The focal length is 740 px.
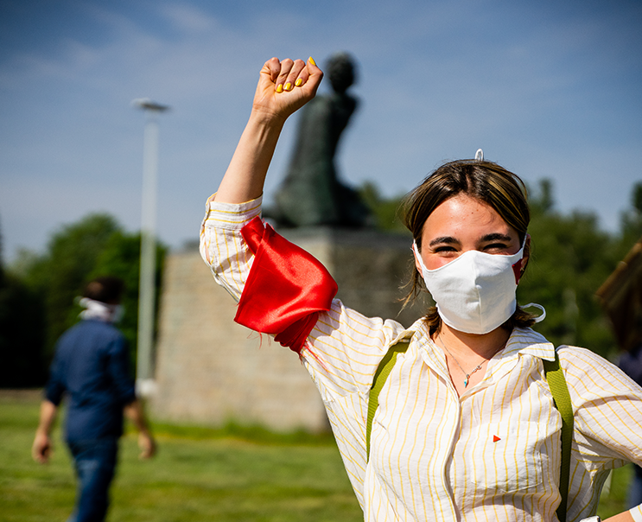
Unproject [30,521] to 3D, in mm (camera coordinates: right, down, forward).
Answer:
(-2719, 2440, 6976)

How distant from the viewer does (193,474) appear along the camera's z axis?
959 cm

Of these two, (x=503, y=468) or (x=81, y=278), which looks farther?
(x=81, y=278)

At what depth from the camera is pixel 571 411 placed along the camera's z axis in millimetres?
1733

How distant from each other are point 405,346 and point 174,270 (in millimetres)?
13300

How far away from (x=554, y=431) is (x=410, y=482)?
1.16 ft

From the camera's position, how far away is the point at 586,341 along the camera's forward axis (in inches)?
2086

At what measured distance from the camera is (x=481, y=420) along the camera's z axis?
1781 millimetres

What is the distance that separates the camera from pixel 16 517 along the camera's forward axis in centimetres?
714

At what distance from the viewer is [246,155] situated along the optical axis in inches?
76.7

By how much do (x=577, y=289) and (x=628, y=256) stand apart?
53246mm

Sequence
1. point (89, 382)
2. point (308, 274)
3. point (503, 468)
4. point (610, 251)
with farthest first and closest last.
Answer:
1. point (610, 251)
2. point (89, 382)
3. point (308, 274)
4. point (503, 468)

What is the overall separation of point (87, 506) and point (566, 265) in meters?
55.4

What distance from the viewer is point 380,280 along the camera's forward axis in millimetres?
12884

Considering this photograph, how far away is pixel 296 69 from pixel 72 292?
212 ft

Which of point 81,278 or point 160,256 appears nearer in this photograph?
point 160,256

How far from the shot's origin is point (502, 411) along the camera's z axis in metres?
1.77

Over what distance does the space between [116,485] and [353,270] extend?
5.40 metres

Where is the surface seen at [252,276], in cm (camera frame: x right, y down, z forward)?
(-18, 4, 197)

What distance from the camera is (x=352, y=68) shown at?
41.2 feet

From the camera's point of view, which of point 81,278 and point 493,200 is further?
point 81,278

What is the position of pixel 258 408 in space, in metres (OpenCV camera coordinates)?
(-1.05, 2.49, 12.52)

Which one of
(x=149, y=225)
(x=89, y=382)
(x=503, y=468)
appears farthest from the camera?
(x=149, y=225)
